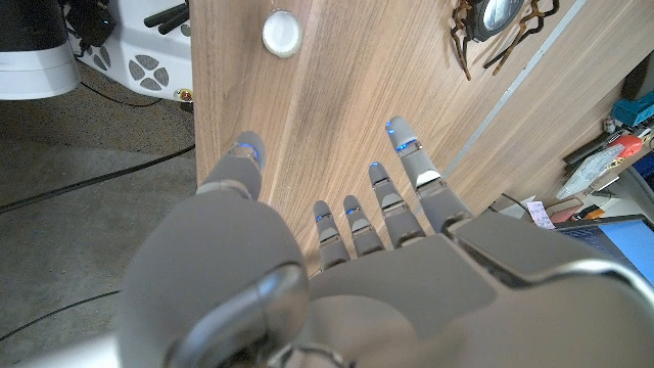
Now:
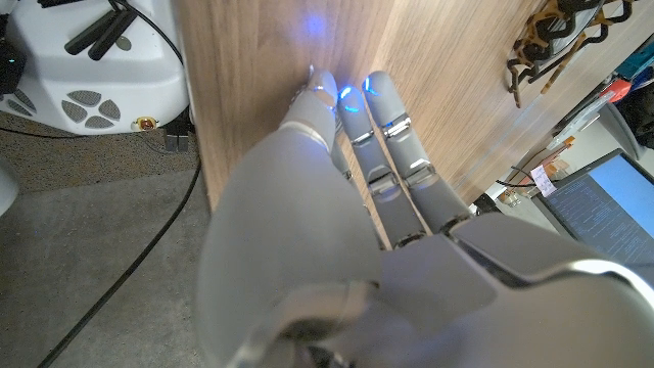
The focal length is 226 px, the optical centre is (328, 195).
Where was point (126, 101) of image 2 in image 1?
[175, 72]
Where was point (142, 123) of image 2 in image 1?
[183, 94]
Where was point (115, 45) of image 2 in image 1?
[180, 29]
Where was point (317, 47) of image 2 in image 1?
out of view
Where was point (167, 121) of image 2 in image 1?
hidden
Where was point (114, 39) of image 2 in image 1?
[179, 23]
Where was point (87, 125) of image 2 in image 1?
[142, 84]
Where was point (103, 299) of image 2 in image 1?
[104, 177]
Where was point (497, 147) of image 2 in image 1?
[474, 147]
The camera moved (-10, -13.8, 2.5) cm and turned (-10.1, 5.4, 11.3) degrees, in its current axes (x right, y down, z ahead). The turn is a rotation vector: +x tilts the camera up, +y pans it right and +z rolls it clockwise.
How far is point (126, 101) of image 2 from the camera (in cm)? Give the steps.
Match in image 1: (175, 72)
Lens distortion: small, but non-square pixels can throw off triangulation
Estimated depth ~ 54.0 cm
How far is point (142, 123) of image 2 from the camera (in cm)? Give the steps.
Match in image 1: (183, 94)
Lens distortion: small, but non-square pixels can throw off triangulation
Estimated depth ~ 59.3 cm
